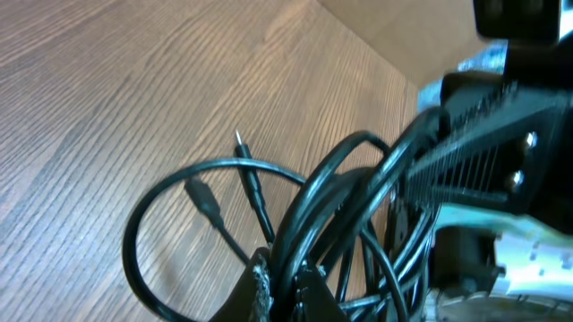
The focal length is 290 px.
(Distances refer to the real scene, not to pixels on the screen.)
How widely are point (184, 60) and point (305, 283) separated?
0.457 meters

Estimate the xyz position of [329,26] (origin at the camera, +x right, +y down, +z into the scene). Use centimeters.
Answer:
(10.2, -33.2, 71.0)

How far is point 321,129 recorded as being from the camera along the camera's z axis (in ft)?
1.814

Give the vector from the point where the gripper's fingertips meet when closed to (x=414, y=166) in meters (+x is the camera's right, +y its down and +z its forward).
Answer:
(0.058, -0.031, 0.037)

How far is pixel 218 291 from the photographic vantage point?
347mm

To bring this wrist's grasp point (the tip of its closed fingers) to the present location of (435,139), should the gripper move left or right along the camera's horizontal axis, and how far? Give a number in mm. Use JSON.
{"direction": "right", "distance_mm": 72}

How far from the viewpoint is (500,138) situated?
5.16 inches

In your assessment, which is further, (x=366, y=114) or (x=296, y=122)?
(x=366, y=114)

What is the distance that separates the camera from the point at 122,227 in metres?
0.322

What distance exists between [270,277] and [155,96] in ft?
1.270

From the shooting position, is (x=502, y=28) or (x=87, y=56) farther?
(x=87, y=56)

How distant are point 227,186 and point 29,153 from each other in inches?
8.68

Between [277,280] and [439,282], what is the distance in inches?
14.31

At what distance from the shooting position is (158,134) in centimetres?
38.4

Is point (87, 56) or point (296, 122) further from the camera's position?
point (296, 122)

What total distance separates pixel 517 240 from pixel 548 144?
300mm

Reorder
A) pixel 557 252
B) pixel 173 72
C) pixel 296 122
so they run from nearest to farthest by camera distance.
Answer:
pixel 557 252, pixel 173 72, pixel 296 122

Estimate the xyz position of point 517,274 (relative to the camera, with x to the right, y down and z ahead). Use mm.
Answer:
(268, 131, 335)

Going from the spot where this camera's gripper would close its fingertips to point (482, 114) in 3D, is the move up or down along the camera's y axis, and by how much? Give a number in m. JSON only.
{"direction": "up", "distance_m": 0.056}

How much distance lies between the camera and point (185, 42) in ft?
1.532

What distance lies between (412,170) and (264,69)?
45.1 cm

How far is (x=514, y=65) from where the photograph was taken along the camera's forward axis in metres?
0.154

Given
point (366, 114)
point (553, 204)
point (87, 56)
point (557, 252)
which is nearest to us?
point (553, 204)

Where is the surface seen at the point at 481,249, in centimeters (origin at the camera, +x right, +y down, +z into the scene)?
(24.4, 11.0, 36.2)

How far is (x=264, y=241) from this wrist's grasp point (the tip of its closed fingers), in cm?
31.9

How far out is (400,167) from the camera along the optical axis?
12.3 centimetres

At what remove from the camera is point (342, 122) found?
0.591 metres
